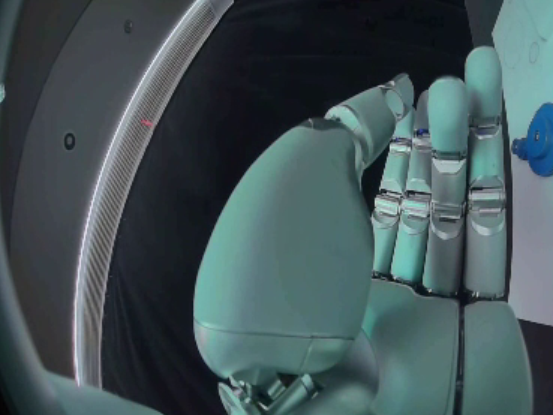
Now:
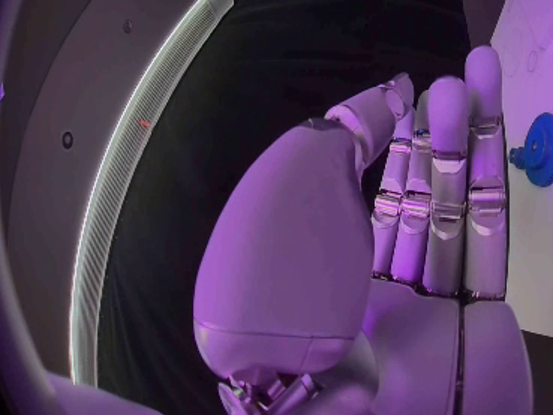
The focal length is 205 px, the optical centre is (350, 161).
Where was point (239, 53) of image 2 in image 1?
[239, 51]
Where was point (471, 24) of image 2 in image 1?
[472, 18]
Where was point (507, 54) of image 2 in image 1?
[508, 46]
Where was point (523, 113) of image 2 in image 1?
[526, 103]
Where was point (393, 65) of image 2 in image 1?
[393, 59]
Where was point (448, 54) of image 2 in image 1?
[449, 49]
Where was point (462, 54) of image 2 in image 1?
[462, 52]
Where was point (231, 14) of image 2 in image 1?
[231, 12]
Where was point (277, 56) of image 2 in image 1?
[278, 53]
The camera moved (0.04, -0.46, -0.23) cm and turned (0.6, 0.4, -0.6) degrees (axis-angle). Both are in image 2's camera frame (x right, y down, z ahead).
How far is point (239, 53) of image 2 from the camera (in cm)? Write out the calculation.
Match in image 1: (239, 51)
Lens distortion: too large to triangulate
Depth ≈ 95.0 cm
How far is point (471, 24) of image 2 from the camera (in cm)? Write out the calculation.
Match in image 1: (472, 18)
Lens distortion: too large to triangulate
Depth ≈ 43.1 cm
